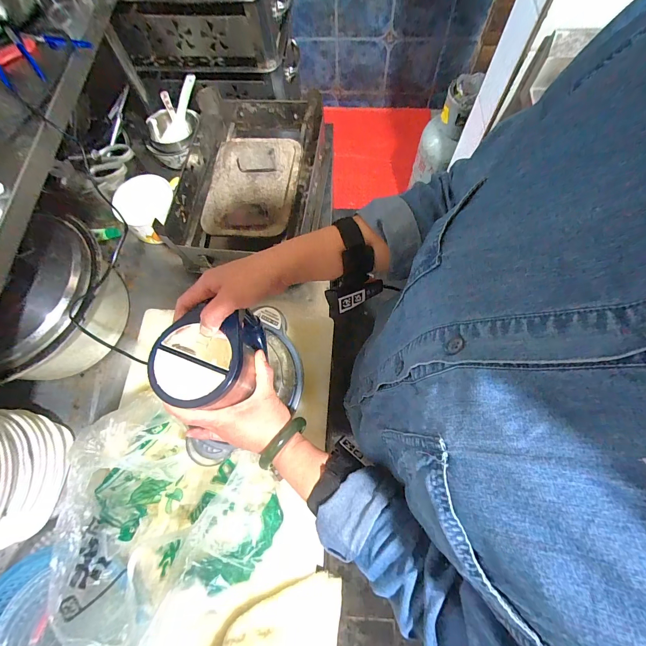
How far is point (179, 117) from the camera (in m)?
0.76
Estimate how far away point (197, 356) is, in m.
0.34
